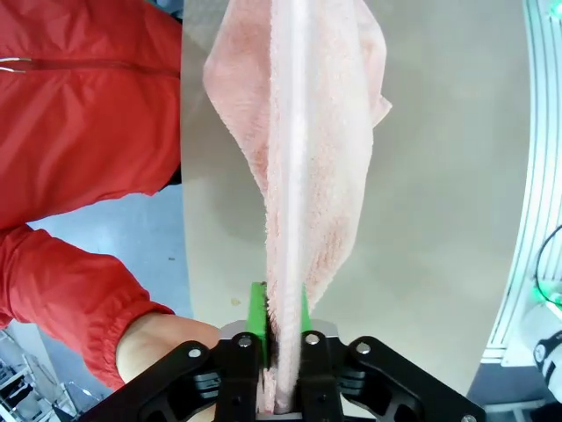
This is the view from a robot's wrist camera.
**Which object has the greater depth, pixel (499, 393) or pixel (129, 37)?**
pixel (499, 393)

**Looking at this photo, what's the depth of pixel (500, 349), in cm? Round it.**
61

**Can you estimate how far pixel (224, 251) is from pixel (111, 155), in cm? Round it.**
26

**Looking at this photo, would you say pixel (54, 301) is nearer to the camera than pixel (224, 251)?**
Yep

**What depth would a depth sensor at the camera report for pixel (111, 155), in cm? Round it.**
44

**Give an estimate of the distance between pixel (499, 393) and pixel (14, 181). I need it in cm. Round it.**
240

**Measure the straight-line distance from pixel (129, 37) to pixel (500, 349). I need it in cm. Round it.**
101

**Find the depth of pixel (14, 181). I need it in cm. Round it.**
29

